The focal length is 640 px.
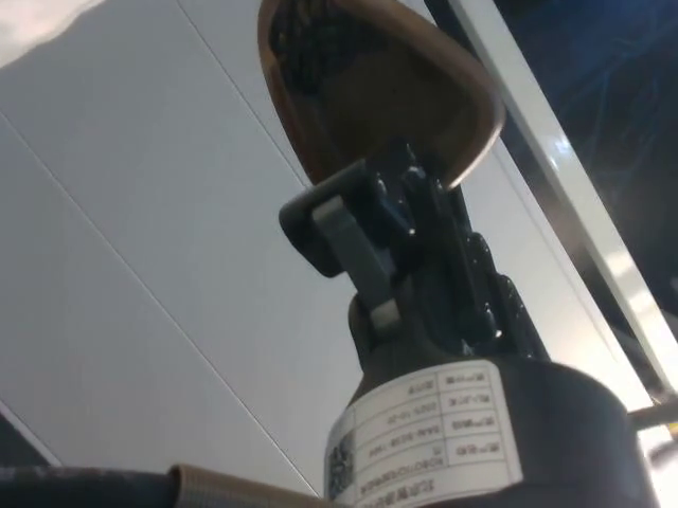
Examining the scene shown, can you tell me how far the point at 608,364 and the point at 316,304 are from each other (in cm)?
77.8

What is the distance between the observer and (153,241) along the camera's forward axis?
1.436m

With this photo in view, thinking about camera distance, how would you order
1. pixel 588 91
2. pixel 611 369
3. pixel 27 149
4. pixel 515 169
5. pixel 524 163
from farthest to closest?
pixel 588 91 → pixel 524 163 → pixel 611 369 → pixel 515 169 → pixel 27 149

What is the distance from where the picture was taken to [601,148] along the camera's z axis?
2.552m

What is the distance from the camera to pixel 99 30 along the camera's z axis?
1.289m

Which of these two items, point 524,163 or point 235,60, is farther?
point 524,163

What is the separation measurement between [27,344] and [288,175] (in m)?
0.696

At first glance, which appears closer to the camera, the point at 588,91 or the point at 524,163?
the point at 524,163

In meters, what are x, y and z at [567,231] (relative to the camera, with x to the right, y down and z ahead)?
(0.743, -0.112, 2.126)

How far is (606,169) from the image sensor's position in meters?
2.584

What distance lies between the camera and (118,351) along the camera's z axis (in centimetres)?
149.6

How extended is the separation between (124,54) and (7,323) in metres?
0.638

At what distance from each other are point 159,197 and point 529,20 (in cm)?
160.0

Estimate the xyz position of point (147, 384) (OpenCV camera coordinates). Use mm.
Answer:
(-457, 283, 1533)

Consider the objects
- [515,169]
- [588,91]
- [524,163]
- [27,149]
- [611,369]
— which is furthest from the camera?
[588,91]

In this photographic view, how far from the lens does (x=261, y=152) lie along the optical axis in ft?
4.687

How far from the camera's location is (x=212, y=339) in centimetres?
153.1

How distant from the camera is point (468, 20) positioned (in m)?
1.854

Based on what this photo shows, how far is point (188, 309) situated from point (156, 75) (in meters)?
0.520

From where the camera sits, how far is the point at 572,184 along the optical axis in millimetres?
1984

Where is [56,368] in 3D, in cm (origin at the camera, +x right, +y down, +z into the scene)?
(-64.8, 23.6, 148.1)

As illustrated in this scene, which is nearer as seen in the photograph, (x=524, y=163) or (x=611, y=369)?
(x=611, y=369)

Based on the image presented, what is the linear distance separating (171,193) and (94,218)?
0.557 feet
